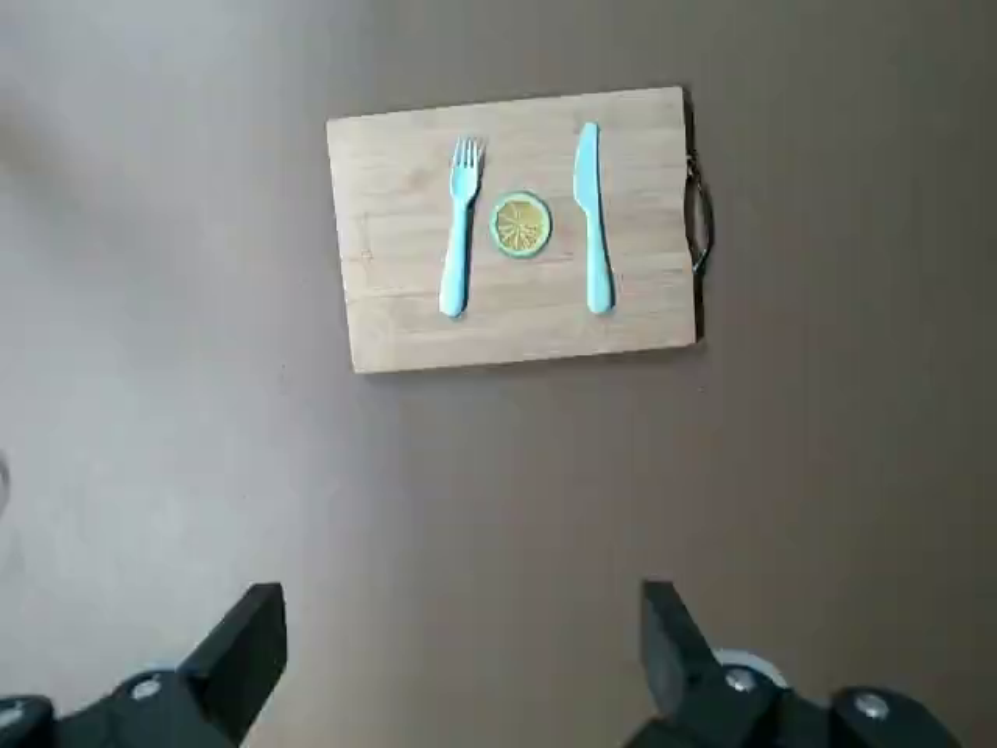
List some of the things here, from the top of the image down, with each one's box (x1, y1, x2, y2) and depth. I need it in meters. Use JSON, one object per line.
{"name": "wooden cutting board", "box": [327, 87, 695, 372], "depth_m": 0.570}
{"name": "light blue knife", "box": [573, 123, 614, 315], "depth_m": 0.567}
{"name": "light blue fork", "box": [439, 137, 483, 318], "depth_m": 0.565}
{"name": "lemon slice", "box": [489, 192, 551, 259], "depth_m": 0.570}

